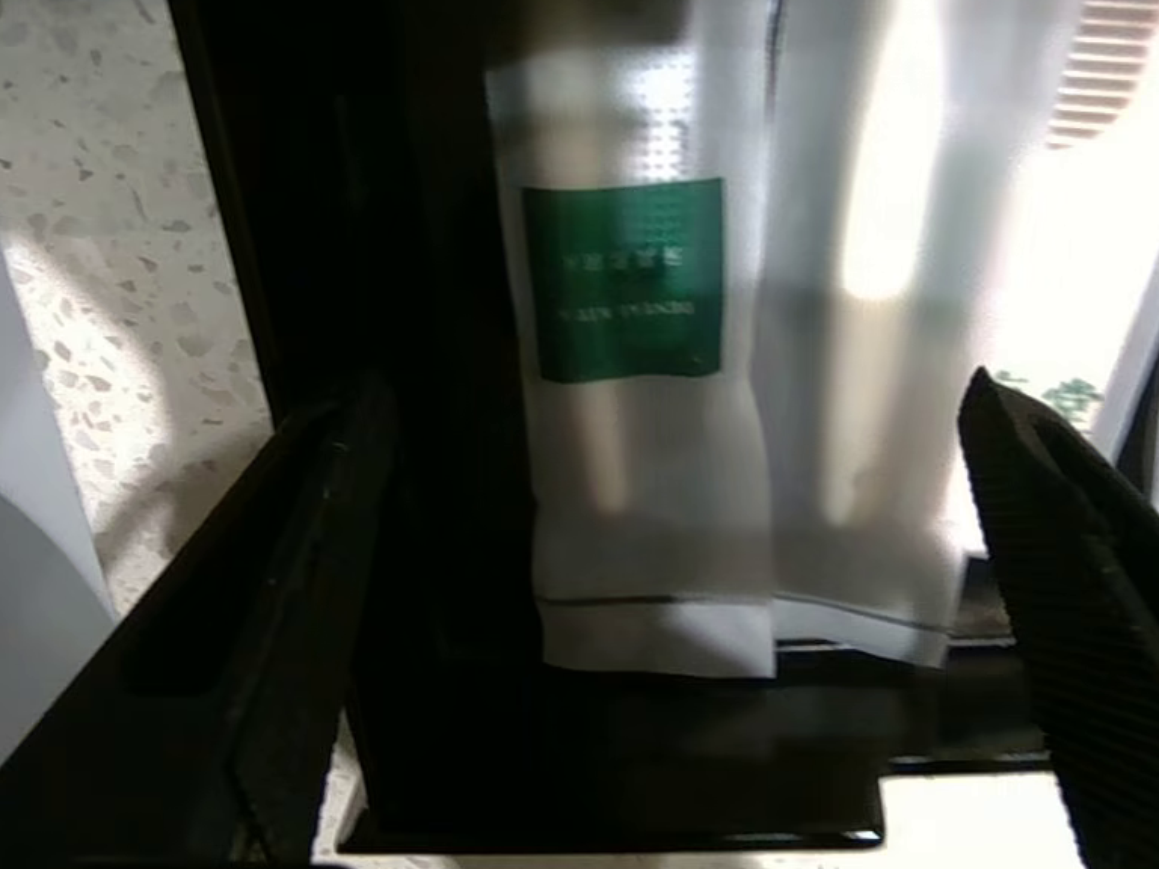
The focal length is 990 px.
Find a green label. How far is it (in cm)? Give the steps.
Pixel: (628, 243)
Opposite edges: (533, 286), (723, 277)
Span in the image = √((723 - 533)² + (286 - 277)²) = 190 px
Actual span ≈ 2.8 cm
Depth = focal length · actual span / span in the image = 990 · 2.8 / 190 = 14.6 cm
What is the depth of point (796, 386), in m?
0.152
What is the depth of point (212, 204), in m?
0.168
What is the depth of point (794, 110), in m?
0.134
